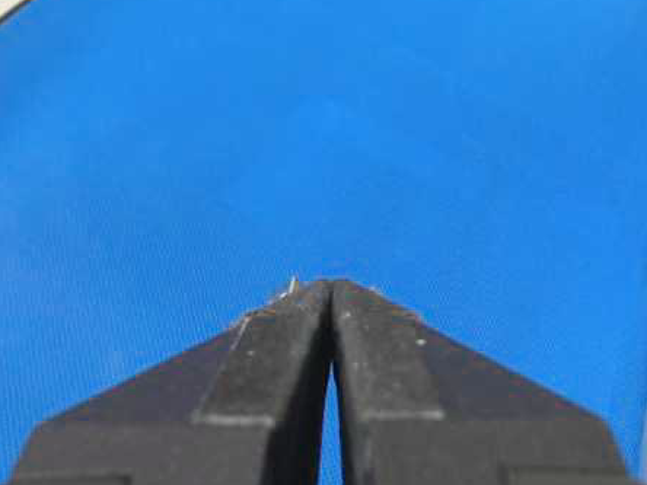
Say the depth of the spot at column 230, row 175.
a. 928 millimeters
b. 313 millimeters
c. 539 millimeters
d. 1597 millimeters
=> b
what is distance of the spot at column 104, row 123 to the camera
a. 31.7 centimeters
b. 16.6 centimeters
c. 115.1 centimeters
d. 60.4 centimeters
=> a
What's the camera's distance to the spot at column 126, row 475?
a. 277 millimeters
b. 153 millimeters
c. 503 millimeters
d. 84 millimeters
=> d
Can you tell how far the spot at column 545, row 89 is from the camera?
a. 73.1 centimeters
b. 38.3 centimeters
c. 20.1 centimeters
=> b
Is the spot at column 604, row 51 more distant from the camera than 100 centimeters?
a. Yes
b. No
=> b
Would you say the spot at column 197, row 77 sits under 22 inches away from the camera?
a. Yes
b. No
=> a
